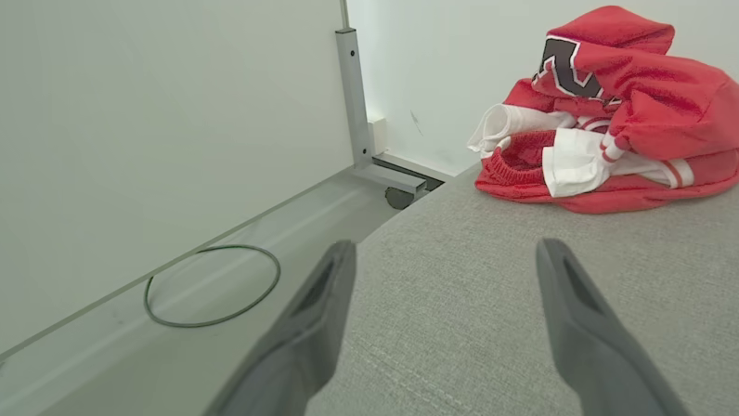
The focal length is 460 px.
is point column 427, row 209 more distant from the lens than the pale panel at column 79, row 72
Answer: no
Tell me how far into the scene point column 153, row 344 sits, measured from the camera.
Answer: That's 29.7 inches.
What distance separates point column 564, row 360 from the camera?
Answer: Close to 3.2 inches.
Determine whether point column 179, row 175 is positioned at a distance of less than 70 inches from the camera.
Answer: yes
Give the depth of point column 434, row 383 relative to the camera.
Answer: Point column 434, row 383 sits about 9.6 inches away.
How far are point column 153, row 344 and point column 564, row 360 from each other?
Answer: approx 31.5 inches
